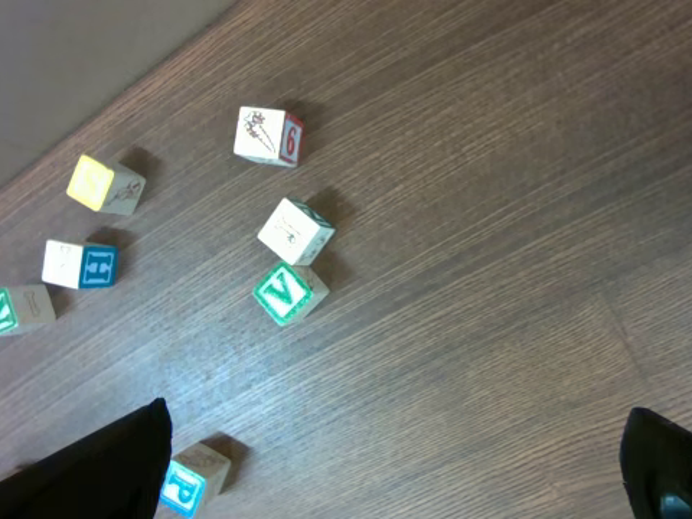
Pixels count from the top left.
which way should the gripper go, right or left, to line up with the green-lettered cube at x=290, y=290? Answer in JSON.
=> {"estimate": "left"}
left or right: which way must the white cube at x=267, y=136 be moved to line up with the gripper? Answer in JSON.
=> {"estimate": "right"}
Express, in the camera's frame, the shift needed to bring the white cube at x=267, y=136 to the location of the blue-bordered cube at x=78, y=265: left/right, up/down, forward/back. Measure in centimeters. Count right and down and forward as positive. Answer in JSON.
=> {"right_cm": -13.4, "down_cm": 7.9, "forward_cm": 2.8}
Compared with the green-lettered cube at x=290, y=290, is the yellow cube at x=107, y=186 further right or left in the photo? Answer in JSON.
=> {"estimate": "left"}
